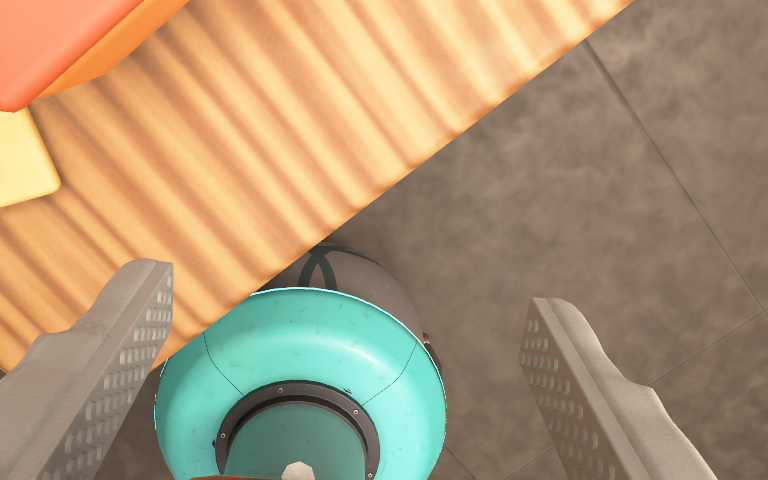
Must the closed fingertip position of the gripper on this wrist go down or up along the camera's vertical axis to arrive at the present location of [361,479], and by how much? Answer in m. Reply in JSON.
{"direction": "down", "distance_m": 0.239}

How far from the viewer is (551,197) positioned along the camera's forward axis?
1.181m

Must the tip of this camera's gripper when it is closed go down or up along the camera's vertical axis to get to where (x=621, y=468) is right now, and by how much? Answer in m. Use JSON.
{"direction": "down", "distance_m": 0.018}

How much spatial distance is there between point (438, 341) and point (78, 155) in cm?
94.3

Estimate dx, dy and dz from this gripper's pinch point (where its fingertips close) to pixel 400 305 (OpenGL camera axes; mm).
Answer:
(30, -74, -836)

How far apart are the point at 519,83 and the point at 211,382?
0.573 m

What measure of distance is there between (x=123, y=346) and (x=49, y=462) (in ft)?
0.107

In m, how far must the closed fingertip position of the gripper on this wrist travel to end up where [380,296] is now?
0.814

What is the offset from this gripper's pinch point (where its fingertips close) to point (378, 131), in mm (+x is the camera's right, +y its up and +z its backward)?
(5, 75, -219)

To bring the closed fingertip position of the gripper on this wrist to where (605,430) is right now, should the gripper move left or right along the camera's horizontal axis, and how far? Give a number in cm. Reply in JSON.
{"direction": "right", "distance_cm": 4.4}

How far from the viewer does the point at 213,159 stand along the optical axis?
1.274 feet

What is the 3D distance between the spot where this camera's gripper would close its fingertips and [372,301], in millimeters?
800

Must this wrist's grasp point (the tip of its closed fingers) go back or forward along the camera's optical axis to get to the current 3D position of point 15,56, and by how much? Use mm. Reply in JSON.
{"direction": "forward", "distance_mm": 91}

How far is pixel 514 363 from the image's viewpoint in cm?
128.5

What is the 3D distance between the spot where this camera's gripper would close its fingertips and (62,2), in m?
0.168

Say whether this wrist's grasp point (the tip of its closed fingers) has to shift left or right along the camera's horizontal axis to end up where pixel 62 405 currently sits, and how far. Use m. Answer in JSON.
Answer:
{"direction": "left", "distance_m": 0.040}

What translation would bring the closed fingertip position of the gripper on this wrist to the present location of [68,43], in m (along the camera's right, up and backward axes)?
(-0.105, 0.087, -0.091)

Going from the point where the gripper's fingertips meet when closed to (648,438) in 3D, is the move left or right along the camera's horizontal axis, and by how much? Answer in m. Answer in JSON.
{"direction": "right", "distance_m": 0.050}

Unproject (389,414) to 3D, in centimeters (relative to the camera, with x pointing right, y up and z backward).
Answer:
(0.6, -20.4, -84.8)

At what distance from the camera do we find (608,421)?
12.1 centimetres
